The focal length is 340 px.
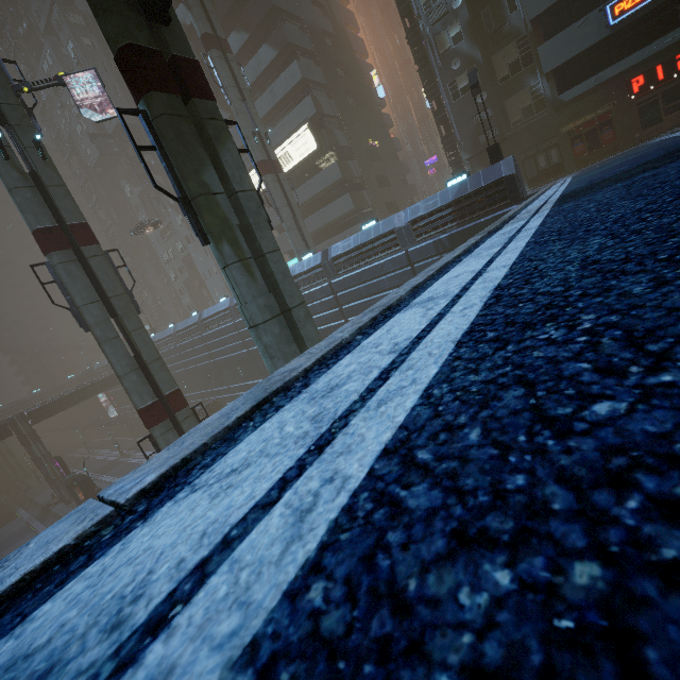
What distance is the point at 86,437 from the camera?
76.6 meters

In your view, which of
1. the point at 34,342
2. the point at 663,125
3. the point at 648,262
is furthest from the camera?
the point at 34,342

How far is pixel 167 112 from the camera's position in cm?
840

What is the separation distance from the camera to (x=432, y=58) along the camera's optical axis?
2384 cm

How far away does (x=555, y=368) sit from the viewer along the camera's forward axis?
818 millimetres

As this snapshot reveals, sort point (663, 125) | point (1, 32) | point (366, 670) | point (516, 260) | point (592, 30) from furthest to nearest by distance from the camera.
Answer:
point (1, 32) → point (663, 125) → point (592, 30) → point (516, 260) → point (366, 670)

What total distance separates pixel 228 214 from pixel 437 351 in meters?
9.29

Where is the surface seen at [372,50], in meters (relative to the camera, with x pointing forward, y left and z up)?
(51.28, -4.89, 43.67)

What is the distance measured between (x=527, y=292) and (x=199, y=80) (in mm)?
11407

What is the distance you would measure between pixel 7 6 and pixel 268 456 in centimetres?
9171

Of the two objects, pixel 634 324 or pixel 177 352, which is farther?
pixel 177 352

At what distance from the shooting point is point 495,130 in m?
23.7

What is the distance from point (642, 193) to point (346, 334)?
2687 mm

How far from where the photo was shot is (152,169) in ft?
159

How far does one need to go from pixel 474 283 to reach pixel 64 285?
61.7 ft

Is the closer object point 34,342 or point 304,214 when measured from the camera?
point 304,214

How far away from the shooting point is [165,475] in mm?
1198

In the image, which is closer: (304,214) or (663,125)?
(663,125)

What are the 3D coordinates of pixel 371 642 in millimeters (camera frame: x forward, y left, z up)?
(410, -38, -365)

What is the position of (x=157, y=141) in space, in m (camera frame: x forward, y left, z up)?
(8.39, 4.50, 4.89)

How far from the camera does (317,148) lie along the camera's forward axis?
31.8m

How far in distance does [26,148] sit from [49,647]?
2155cm

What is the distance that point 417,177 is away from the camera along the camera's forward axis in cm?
5559
